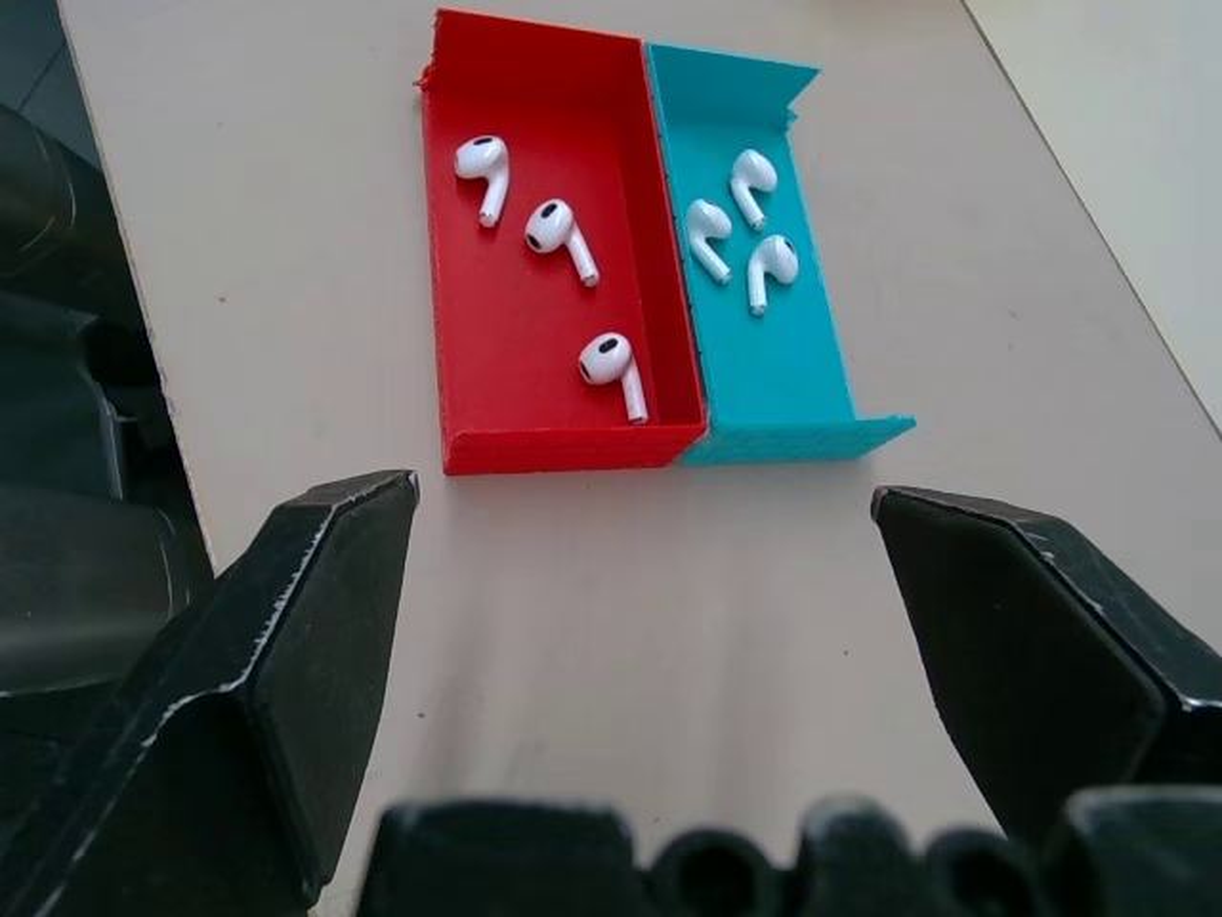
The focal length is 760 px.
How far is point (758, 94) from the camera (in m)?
0.292
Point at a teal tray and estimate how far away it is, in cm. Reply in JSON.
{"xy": [778, 396], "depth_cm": 26.4}
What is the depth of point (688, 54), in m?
0.271
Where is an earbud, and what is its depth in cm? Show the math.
Location: (604, 362)
Edges: (589, 343), (645, 399)
Size in the image = √((645 - 589)² + (399 - 343)²) = 79 px
Actual size ≈ 2.5 cm
Depth = focal length × actual size / size in the image = 760 × 2.5 / 79 = 24.1 cm
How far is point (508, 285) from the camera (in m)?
0.251
